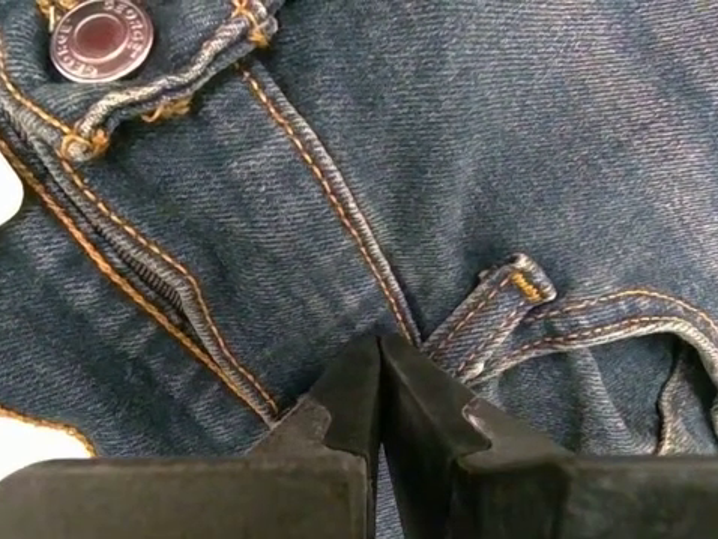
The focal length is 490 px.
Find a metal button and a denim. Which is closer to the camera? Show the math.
Metal button: at (102, 38), depth ≈ 9.1 cm
Denim: at (485, 177), depth ≈ 11.2 cm
Comparison: 9.1 < 11.2
Answer: metal button
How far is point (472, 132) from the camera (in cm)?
10.8
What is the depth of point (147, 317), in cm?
10.5
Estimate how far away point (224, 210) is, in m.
0.10
